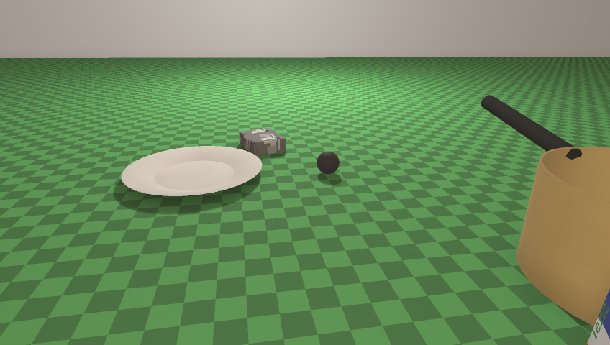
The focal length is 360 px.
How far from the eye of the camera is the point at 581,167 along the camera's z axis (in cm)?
43.4

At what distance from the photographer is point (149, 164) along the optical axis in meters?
0.64

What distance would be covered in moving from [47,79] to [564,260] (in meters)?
1.93

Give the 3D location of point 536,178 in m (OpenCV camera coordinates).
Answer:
(0.241, 0.006, 0.380)

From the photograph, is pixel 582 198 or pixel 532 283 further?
pixel 532 283

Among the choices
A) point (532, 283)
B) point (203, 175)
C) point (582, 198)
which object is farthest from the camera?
point (203, 175)

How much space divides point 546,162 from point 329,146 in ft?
1.43

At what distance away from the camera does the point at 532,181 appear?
2.037 ft

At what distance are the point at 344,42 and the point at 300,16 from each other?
1.270ft

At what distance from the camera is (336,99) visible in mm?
1265

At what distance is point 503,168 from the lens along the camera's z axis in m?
0.68

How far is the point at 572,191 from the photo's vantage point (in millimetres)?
319

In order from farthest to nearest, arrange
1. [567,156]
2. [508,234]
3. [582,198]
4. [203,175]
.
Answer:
[203,175], [508,234], [567,156], [582,198]

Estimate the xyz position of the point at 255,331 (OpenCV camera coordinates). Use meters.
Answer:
(-0.043, 0.136, 0.311)

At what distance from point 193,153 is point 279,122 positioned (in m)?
0.32

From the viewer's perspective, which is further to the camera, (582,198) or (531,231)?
(531,231)

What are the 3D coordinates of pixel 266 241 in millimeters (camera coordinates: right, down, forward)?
(-47, 83, 440)

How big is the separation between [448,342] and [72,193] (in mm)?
546

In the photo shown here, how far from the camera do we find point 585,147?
0.42 m

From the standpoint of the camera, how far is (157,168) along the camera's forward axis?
63.4 centimetres

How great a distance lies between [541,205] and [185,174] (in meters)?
0.51

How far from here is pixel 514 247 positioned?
43.5 cm
